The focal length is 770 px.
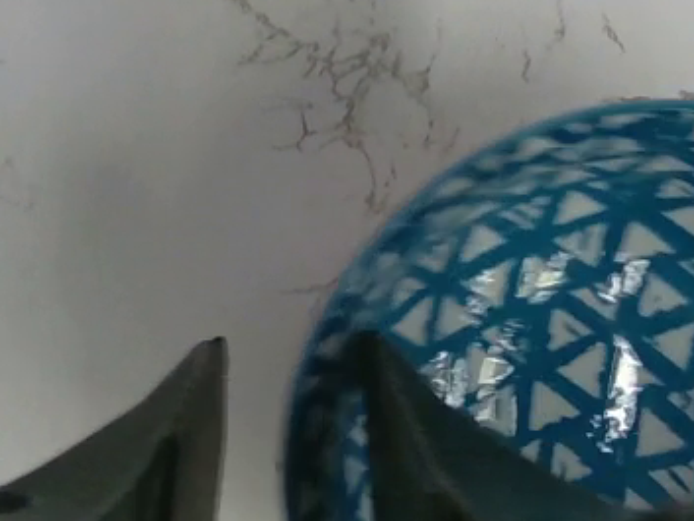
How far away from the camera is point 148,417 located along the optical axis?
100mm

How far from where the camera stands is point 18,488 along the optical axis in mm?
77

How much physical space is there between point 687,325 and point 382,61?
0.289ft

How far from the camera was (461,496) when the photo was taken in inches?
2.94

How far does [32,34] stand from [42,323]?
0.197 ft

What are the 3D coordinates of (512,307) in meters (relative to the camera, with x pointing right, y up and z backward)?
(0.036, -0.010, -0.172)

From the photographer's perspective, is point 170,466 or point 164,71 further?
point 164,71

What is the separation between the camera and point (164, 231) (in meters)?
0.16

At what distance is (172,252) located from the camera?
0.16m

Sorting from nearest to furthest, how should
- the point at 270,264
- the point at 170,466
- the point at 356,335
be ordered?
1. the point at 170,466
2. the point at 356,335
3. the point at 270,264

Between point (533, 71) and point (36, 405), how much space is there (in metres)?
0.13

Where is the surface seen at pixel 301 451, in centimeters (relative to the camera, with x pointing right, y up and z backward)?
(-0.8, -3.5, -13.9)

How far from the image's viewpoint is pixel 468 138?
173 mm

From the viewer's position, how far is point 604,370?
0.18 m

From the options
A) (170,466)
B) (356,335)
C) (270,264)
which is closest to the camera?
(170,466)

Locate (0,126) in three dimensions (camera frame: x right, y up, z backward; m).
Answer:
(-0.071, 0.027, -0.153)

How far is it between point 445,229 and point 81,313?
0.08 meters

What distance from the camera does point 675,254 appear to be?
0.555ft

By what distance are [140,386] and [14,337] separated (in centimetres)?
2.9

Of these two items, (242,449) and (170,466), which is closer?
(170,466)

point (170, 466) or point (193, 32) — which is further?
point (193, 32)

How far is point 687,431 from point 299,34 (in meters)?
0.12

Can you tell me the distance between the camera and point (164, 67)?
0.517 ft
